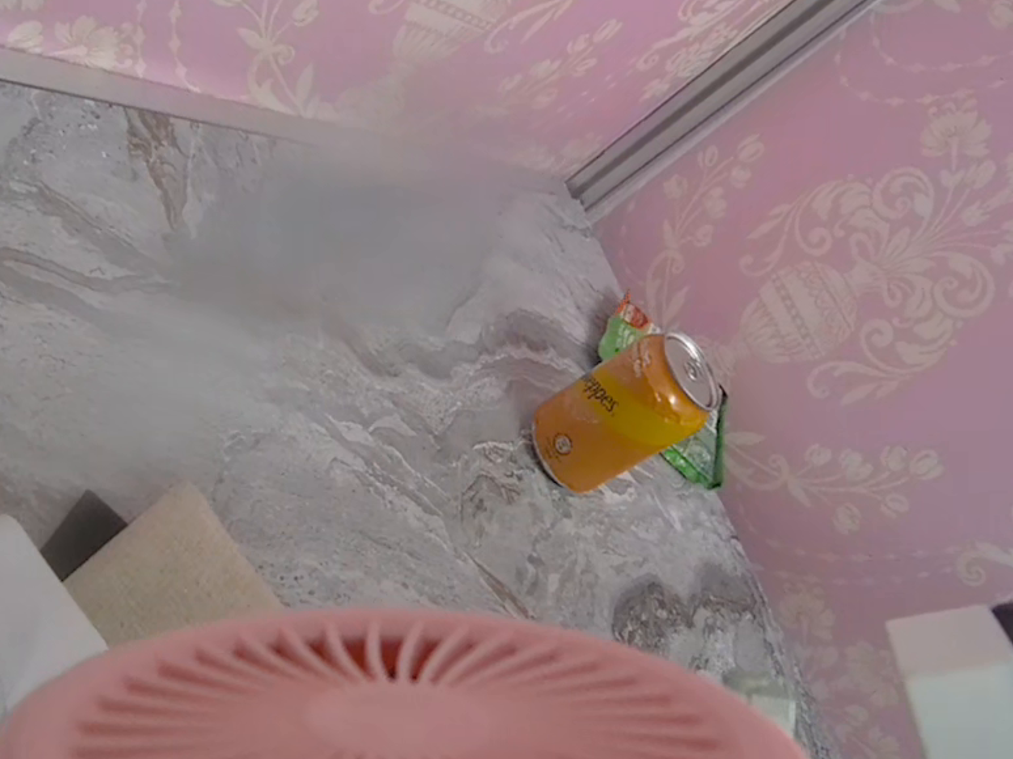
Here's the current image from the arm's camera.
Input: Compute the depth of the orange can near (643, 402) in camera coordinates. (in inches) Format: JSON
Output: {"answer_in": 21.4}
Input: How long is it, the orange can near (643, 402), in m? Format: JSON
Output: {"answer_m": 0.120}
